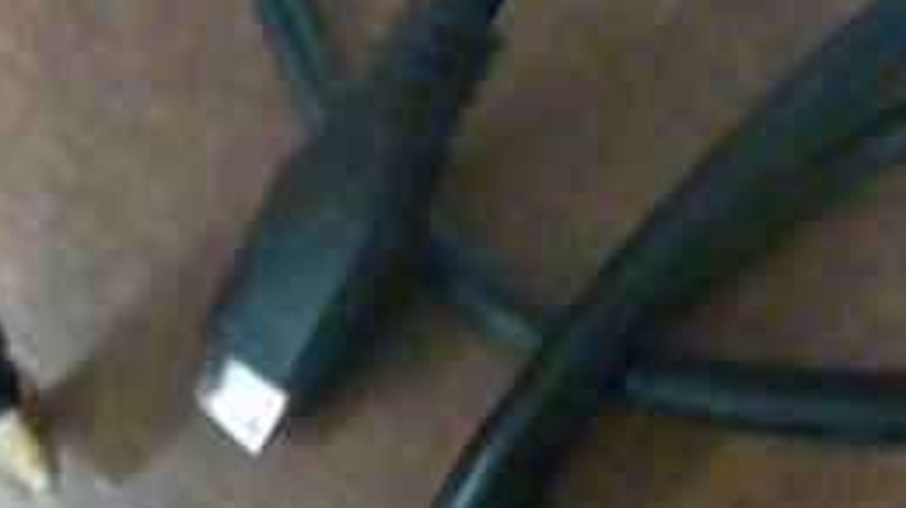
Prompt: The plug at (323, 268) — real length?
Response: 4.4 centimetres

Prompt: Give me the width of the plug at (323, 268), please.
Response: 1.5 centimetres

